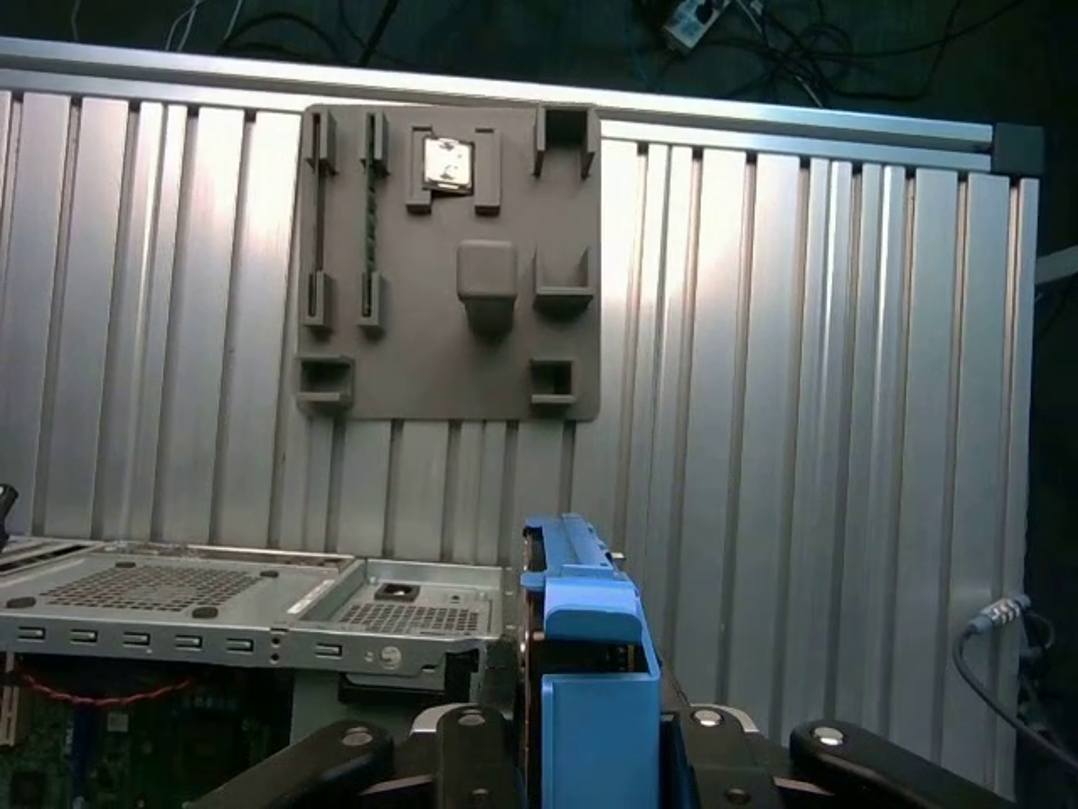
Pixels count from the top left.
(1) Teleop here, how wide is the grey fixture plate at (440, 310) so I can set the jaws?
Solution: 20.0 centimeters
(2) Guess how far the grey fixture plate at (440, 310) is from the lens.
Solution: 45.9 centimeters
